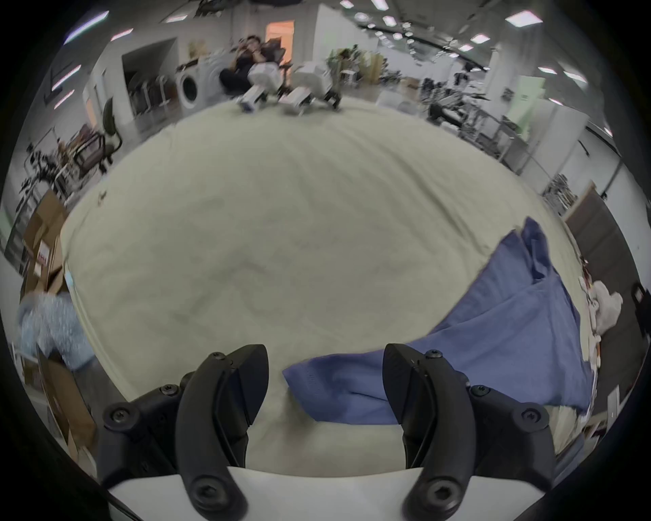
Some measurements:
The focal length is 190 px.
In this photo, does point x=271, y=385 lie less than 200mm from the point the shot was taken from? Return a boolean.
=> True
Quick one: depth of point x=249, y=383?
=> Roughly 79mm
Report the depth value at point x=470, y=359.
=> Roughly 146mm
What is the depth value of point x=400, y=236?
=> Roughly 220mm
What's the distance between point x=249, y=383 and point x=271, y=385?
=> Roughly 57mm
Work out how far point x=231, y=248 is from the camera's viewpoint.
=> Roughly 186mm
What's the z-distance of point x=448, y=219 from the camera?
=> Roughly 256mm
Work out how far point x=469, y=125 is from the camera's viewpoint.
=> Roughly 2599mm
